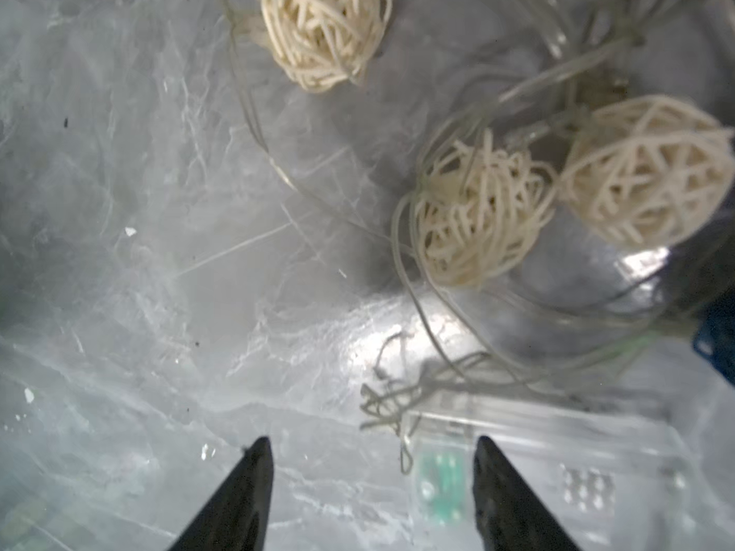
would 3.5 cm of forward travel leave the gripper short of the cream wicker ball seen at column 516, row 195 No
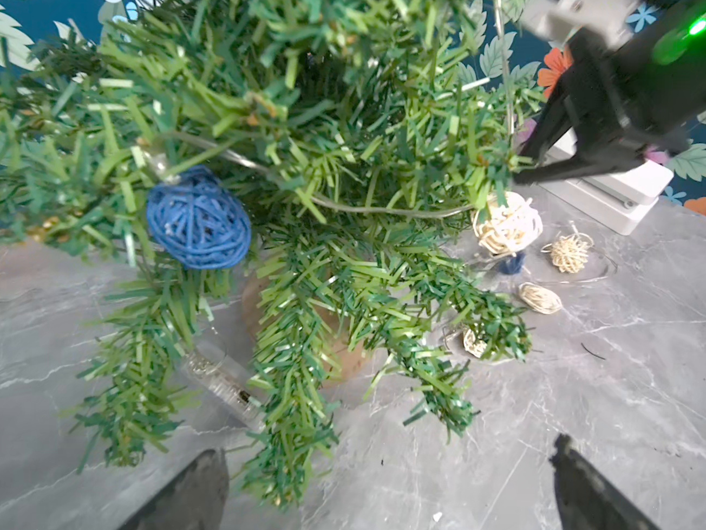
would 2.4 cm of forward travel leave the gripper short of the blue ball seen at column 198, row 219 Yes
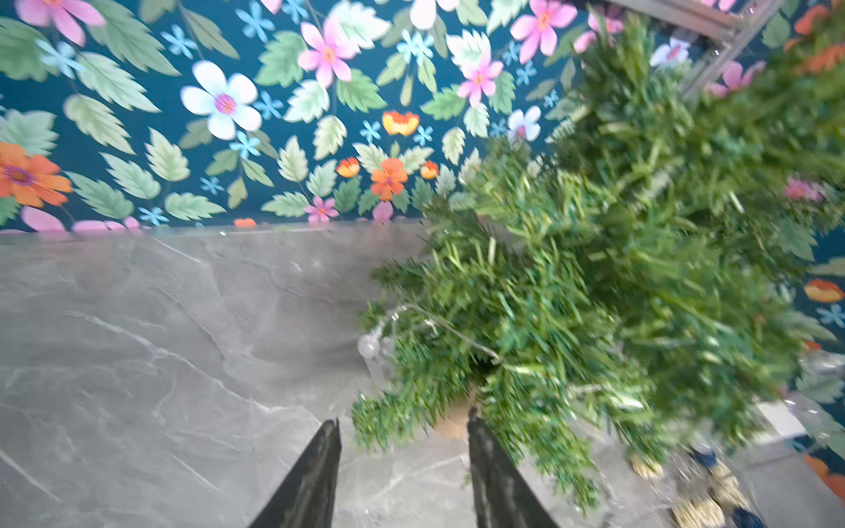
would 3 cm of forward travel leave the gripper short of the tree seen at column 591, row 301 Yes
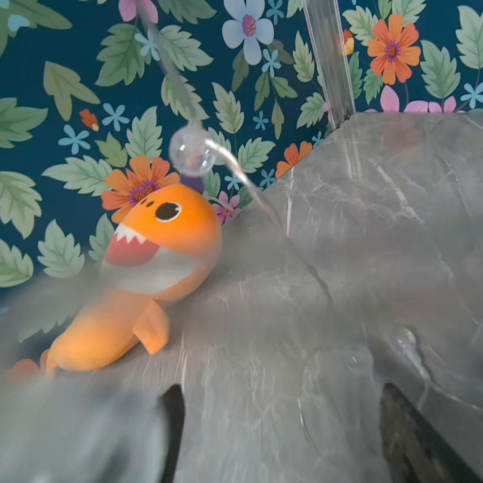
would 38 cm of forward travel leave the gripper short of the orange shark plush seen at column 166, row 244 No
